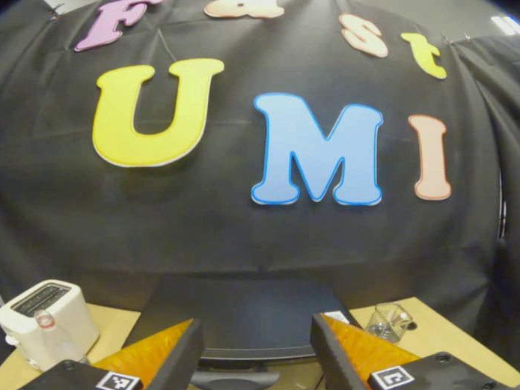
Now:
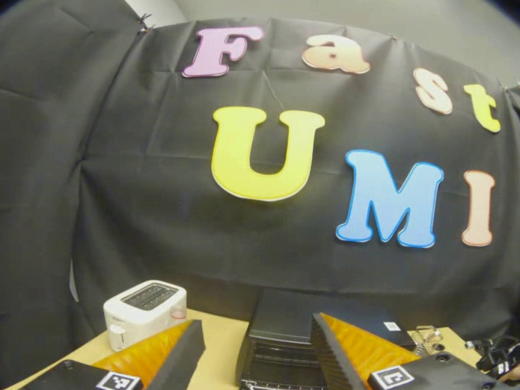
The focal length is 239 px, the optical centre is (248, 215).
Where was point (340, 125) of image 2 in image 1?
[247, 71]
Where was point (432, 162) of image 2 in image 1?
[367, 103]
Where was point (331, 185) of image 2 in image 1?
[240, 138]
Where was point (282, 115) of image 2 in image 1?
[172, 67]
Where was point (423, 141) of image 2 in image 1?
[355, 83]
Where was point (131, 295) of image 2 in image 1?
[23, 300]
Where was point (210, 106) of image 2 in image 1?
[98, 74]
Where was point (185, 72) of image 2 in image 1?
[77, 46]
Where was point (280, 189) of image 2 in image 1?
[171, 149]
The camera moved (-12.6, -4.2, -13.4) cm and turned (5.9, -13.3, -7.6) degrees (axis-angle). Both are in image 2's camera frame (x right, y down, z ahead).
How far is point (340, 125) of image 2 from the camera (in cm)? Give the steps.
Match in image 1: (247, 71)
Lens distortion: too large to triangulate
Estimated depth ~ 66.3 cm
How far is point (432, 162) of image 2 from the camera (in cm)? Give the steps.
Match in image 1: (367, 103)
Lens distortion: too large to triangulate
Estimated depth ~ 61.1 cm
